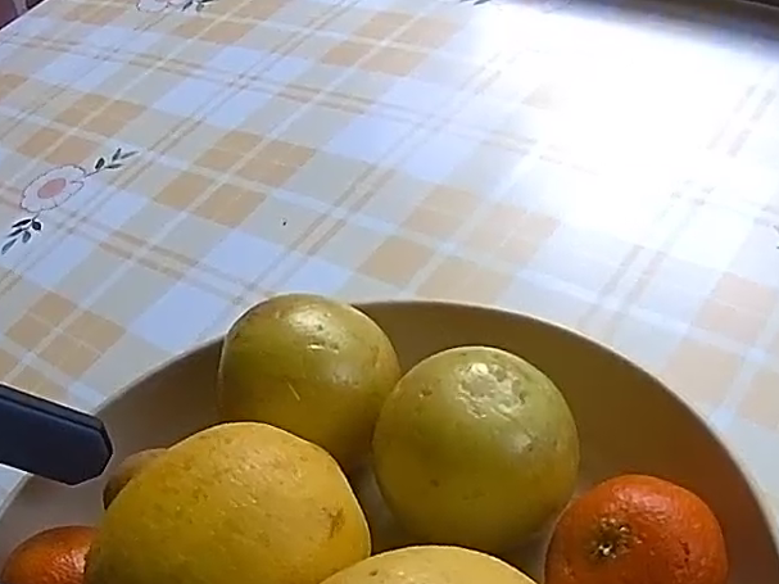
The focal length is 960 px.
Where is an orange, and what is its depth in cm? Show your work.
Location: (643, 541)
Endpoints: (549, 547), (726, 566)
Span in pixels = sqrt((726 - 549)^2 + (566 - 547)^2) = 178 px
Real span ≈ 3.7 cm
Distance from the camera = focal length * real span / span in pixels = 960 * 3.7 / 178 = 20.0 cm
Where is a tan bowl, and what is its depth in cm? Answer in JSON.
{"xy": [637, 425], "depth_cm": 22.2}
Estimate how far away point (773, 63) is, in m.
0.346
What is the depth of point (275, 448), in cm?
19.8
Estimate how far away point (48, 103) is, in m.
0.442
